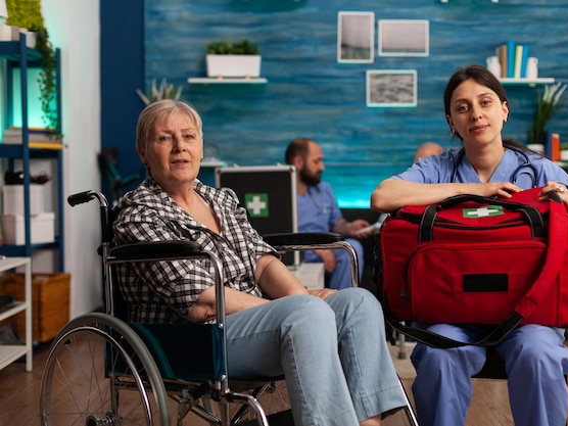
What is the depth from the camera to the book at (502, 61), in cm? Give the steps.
Edge pixels: (502, 44), (502, 77)
Real span across the view ≈ 21.9 cm
Apparent span = 77 − 44 = 33 px
Focal length ≈ 810 px
Distance = focal length × real span ÷ apparent span = 810 × 21.9 ÷ 33 = 537.5 cm
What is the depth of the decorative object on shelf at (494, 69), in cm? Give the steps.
Edge pixels: (491, 56), (498, 79)
Real span across the view ≈ 15.9 cm
Apparent span = √((498 − 491)² + (79 − 56)²) = 24 px
Distance = focal length × real span ÷ apparent span = 810 × 15.9 ÷ 24 = 536.6 cm
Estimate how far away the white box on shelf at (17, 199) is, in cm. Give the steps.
Edge pixels: (2, 199), (43, 199)
Real span across the view ≈ 20.4 cm
Apparent span = 43 − 2 = 41 px
Distance = focal length × real span ÷ apparent span = 810 × 20.4 ÷ 41 = 403.0 cm
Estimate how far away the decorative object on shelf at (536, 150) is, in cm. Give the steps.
Edge pixels: (526, 145), (544, 150)
Real span across the view ≈ 12.1 cm
Apparent span = √((544 − 526)² + (150 − 145)²) = 19 px
Distance = focal length × real span ÷ apparent span = 810 × 12.1 ÷ 19 = 515.8 cm
